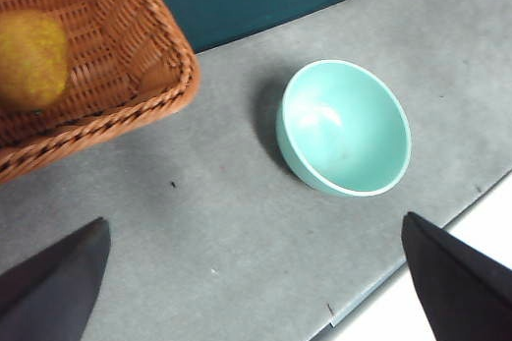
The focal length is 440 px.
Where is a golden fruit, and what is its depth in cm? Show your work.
Location: (26, 61)
Edges: (22, 110), (32, 10)
Apparent size = sqrt((32 - 22)**2 + (110 - 10)**2) = 100 px
Physical size ~ 6.7 cm
Depth = focal length * physical size / apparent size = 440 * 6.7 / 100 = 29.5 cm
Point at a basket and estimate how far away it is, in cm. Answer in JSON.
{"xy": [124, 31], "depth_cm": 35.0}
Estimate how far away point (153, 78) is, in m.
0.341
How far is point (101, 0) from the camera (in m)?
0.358
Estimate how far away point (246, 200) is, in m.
0.365
